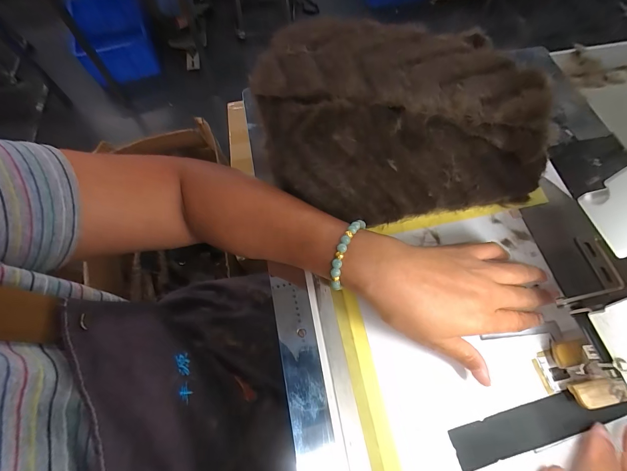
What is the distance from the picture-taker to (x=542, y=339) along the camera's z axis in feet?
0.884

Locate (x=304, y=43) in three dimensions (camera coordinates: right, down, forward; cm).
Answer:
(-0.9, -18.3, 27.6)

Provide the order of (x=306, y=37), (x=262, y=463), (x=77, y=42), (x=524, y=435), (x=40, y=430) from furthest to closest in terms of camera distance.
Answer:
(x=77, y=42)
(x=262, y=463)
(x=306, y=37)
(x=524, y=435)
(x=40, y=430)

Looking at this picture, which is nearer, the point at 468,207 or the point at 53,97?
the point at 468,207

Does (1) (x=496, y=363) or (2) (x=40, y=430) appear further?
(1) (x=496, y=363)

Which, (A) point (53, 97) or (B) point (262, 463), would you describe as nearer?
(B) point (262, 463)

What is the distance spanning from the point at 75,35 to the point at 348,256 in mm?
1586

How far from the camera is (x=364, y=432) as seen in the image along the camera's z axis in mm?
240

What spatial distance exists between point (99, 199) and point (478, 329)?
313 millimetres

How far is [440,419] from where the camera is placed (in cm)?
24.4

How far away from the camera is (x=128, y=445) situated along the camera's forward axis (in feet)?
0.558

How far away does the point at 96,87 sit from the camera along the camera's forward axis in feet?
4.459

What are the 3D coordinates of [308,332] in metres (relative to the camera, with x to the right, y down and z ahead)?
(-0.005, 0.092, 0.274)

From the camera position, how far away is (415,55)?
27.0 centimetres

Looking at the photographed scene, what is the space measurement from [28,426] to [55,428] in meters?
0.012

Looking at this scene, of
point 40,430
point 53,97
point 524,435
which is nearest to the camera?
point 40,430

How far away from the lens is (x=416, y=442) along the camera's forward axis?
0.237m

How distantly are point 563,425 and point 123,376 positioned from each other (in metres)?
0.340

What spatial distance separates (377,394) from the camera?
0.252 m

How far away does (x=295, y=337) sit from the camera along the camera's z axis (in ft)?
0.889

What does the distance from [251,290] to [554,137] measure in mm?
476

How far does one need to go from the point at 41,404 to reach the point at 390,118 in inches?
12.30

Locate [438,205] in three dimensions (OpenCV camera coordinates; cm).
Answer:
(12.6, -3.0, 29.1)
